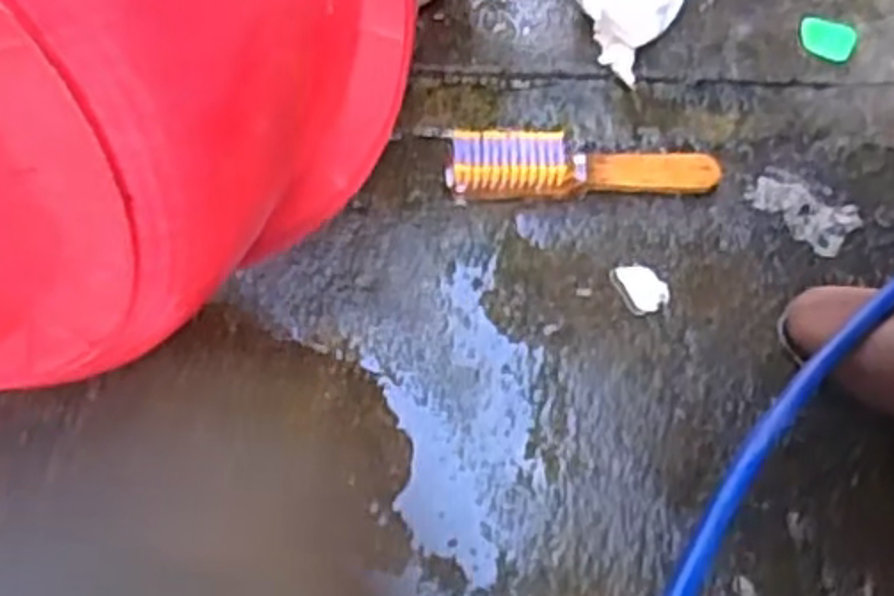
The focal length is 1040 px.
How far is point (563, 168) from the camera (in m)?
0.864
